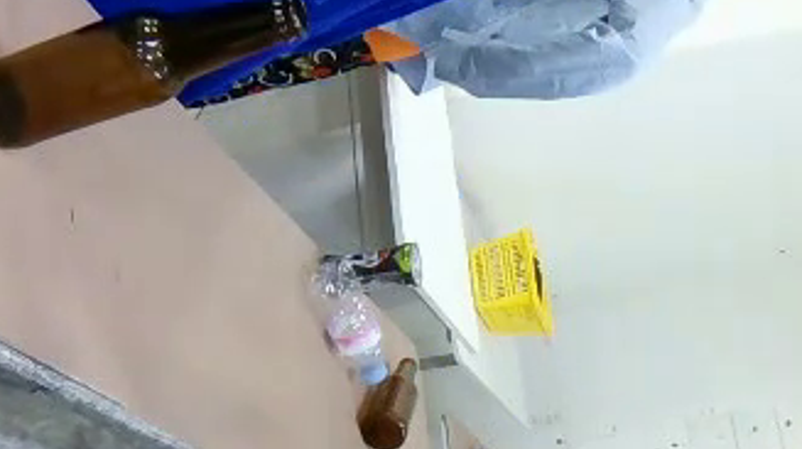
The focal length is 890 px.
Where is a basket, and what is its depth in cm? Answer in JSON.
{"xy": [504, 266], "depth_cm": 246.3}
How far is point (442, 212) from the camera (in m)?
1.787
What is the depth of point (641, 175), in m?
3.027
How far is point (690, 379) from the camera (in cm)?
385.1
